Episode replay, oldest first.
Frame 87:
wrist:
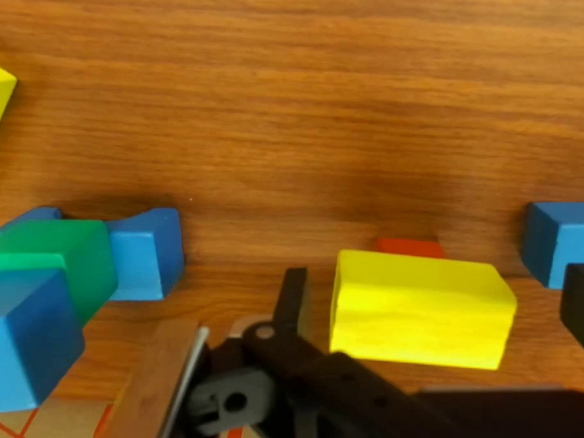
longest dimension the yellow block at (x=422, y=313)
6.1 cm
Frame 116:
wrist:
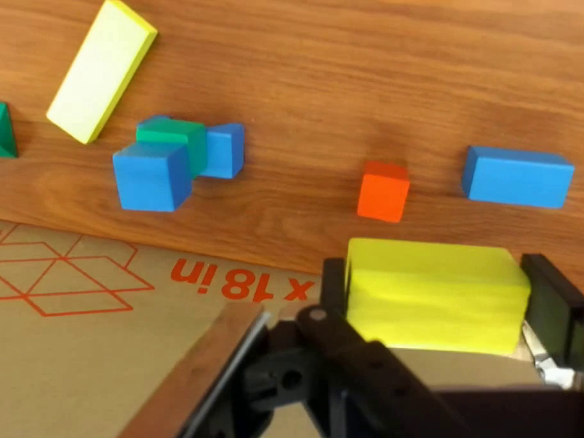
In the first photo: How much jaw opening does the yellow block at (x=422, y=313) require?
3.8 cm
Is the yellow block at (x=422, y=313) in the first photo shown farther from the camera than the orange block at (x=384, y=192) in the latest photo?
No
